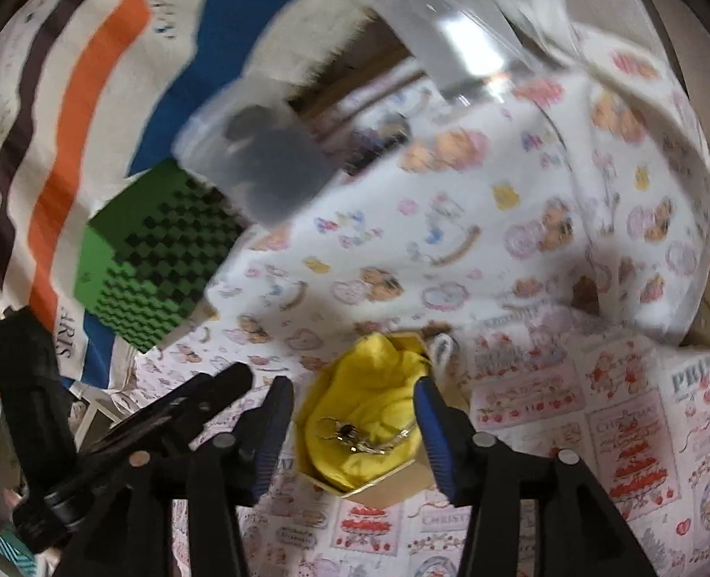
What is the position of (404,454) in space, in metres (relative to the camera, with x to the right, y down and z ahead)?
(0.028, 0.092, 0.146)

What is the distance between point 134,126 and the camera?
221mm

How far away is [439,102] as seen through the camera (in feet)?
0.61

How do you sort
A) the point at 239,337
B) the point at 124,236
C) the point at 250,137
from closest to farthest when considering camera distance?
1. the point at 250,137
2. the point at 124,236
3. the point at 239,337

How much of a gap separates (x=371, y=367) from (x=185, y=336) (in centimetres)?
22.3

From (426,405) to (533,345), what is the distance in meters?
0.13

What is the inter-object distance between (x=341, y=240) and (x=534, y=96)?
144 millimetres

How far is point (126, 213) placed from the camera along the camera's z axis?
207 mm

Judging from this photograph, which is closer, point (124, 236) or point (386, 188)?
point (386, 188)

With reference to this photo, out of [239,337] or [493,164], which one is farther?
[239,337]

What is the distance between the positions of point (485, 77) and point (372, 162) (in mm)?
104

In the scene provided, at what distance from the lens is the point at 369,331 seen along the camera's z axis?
25.0 cm

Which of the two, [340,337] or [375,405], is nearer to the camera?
[375,405]

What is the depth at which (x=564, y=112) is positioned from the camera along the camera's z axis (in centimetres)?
10.3

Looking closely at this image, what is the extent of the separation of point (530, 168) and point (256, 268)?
199 millimetres

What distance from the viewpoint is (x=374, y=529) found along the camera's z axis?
0.15 m

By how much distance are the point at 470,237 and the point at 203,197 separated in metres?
0.28

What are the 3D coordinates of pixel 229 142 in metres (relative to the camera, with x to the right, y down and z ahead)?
(-0.084, -0.100, 0.172)

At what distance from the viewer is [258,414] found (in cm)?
8.8

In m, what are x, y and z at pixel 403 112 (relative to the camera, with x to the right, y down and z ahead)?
(0.040, -0.146, 0.214)

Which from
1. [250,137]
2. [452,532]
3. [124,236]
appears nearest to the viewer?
[452,532]

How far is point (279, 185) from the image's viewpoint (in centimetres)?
19.6

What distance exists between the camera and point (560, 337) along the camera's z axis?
0.559 feet
